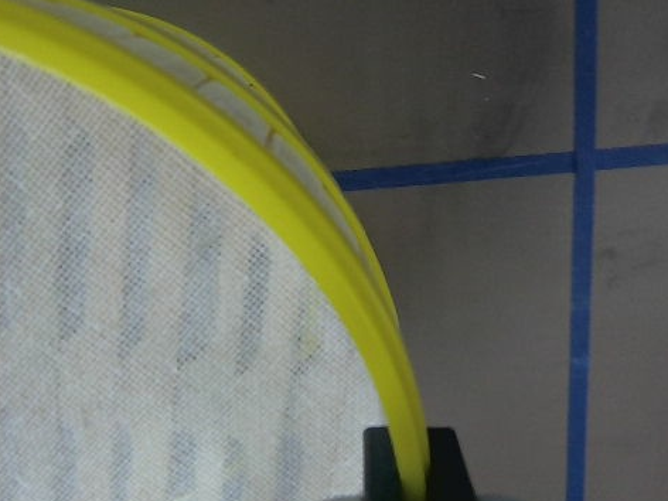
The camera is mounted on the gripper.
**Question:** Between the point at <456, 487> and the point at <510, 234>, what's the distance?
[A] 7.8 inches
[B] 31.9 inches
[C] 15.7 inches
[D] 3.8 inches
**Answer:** [A]

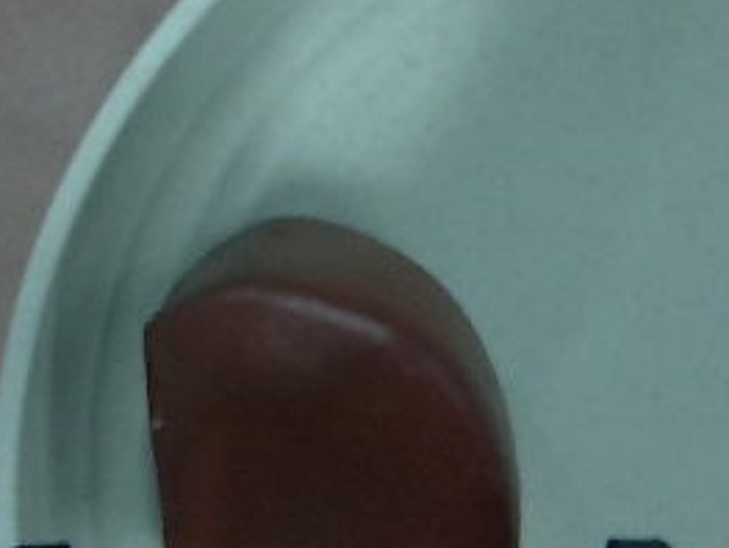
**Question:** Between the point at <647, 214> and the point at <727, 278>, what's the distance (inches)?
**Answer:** 0.5 inches.

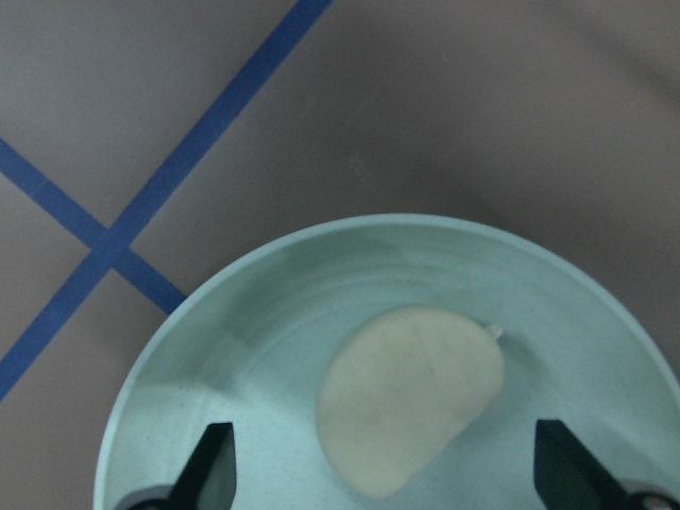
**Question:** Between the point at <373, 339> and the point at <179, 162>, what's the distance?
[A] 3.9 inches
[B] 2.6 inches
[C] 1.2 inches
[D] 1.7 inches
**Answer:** [A]

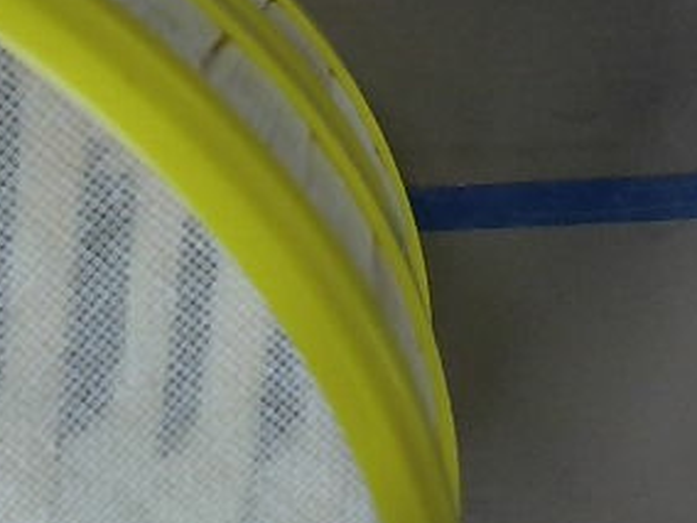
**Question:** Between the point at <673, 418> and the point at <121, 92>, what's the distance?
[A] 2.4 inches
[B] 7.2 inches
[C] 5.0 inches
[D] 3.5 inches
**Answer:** [B]

